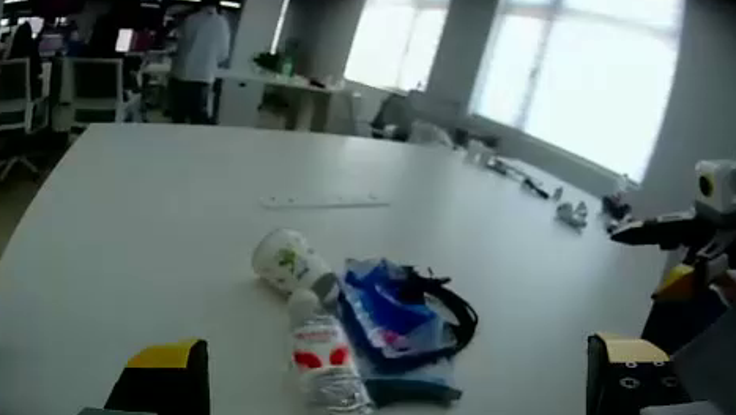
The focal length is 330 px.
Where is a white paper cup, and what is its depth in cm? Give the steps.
Pixel: (286, 261)
Edge pixels: (264, 238), (323, 297)
Apparent size = √((323 - 264)² + (297 - 238)²) = 83 px
Physical size ≈ 9.5 cm
Depth = focal length × physical size / apparent size = 330 × 9.5 / 83 = 37.8 cm
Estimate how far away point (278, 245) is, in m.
0.360
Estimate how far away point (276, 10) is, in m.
4.772
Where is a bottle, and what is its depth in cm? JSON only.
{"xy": [339, 404], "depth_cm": 20.9}
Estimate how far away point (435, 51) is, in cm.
330.6
